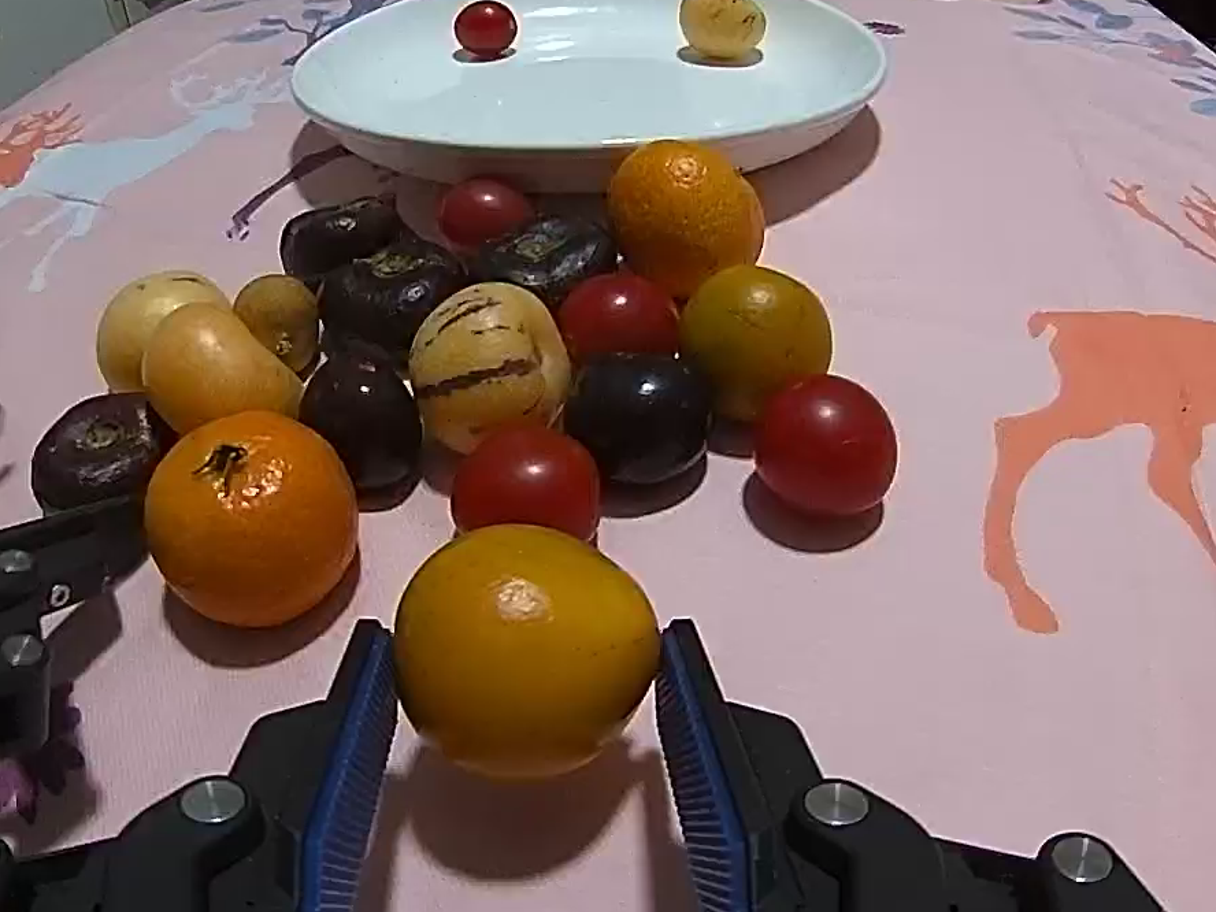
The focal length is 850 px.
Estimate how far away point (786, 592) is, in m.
0.165
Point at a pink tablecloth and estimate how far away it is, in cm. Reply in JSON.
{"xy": [1141, 731], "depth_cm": 12.5}
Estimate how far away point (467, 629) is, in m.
0.108
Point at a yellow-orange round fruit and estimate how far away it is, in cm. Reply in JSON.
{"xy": [525, 649], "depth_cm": 10.6}
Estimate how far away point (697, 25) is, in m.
0.363
